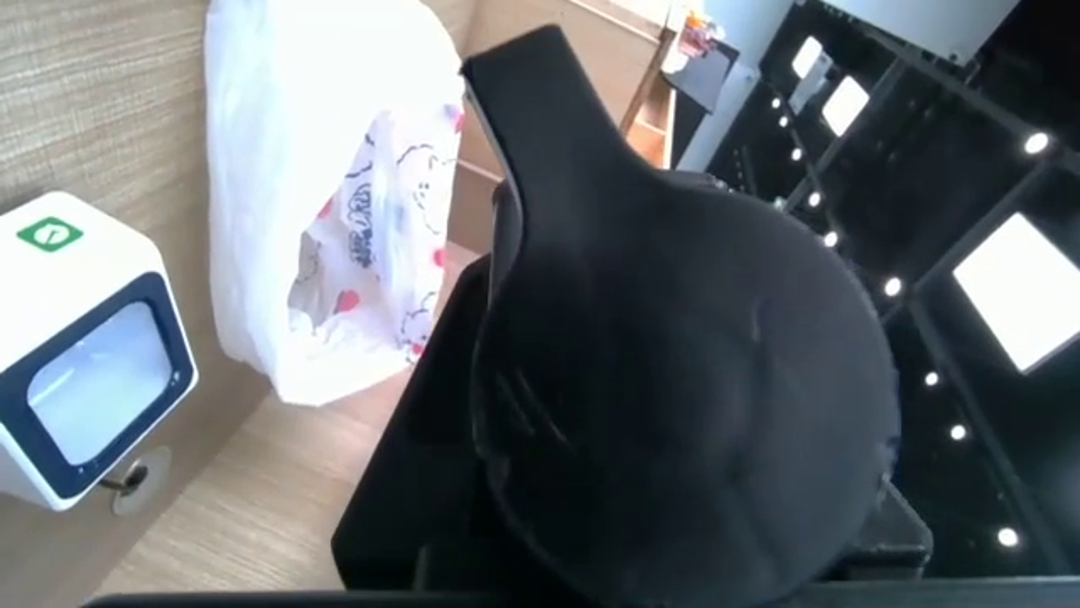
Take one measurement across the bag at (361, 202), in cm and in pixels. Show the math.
Real size ≈ 18.3 cm
Endpoints: (210, 202), (449, 202)
Size in pixels = 449 - 210 = 239 px
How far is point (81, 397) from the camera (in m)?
0.248
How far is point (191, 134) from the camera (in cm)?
33.1
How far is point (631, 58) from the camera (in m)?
0.746
